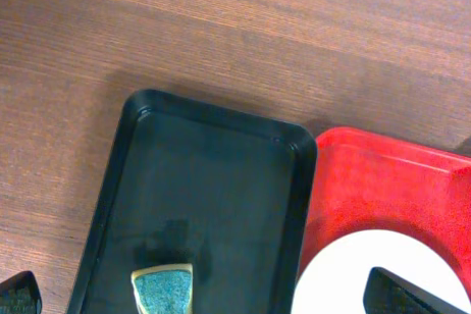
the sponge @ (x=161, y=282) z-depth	29 centimetres
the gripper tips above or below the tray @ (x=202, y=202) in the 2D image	below
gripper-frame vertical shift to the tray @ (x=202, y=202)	10 centimetres down
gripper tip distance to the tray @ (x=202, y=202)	24 centimetres
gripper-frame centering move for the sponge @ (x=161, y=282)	4 centimetres to the left, 14 centimetres down
